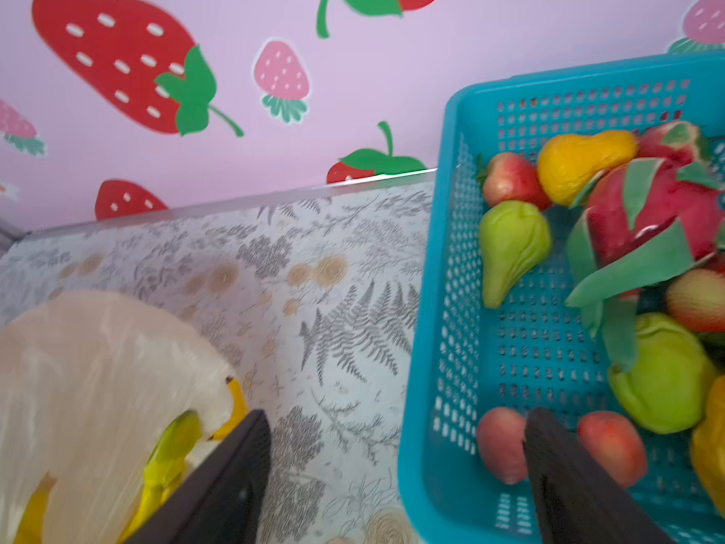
Going to the orange pear near (577, 161) after the yellow banana near (172, 446), would the gripper head right or left?

right

Viewing the camera frame correctly, on which side of the gripper is the green pear near (511, 243), right or left?

right

If I nudge the dragon fruit near (653, 210) closer to the yellow banana near (172, 446), which way does it travel in the photo, right or left?

left

Mirror the photo across its vertical centre line. From the green pear near (511, 243), which way is the dragon fruit near (653, 210) now, left or right?

left

